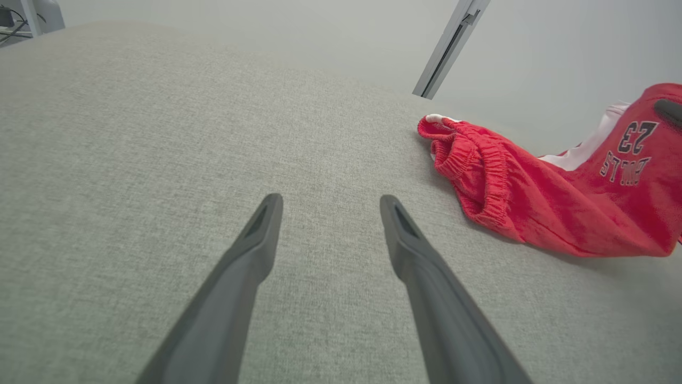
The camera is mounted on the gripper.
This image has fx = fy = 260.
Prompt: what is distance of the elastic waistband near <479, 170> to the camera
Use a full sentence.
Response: The camera is separated from the elastic waistband near <479, 170> by 215 millimeters.

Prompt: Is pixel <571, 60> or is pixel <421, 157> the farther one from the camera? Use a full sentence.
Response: From the camera's viewpoint, the farther of pixel <571, 60> and pixel <421, 157> is pixel <571, 60>.

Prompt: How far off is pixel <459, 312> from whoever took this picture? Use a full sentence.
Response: From the lens, pixel <459, 312> is about 61 millimeters away.

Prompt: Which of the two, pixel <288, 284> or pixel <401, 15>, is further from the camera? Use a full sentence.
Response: Between pixel <288, 284> and pixel <401, 15>, the greater distance from the camera belongs to pixel <401, 15>.

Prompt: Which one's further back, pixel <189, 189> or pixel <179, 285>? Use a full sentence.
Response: Comparing how far pixel <189, 189> and pixel <179, 285> are from the camera, the farther is pixel <189, 189>.

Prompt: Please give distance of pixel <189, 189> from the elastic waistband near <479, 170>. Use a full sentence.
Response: Between pixel <189, 189> and the elastic waistband near <479, 170>, the distance is 216 millimeters.

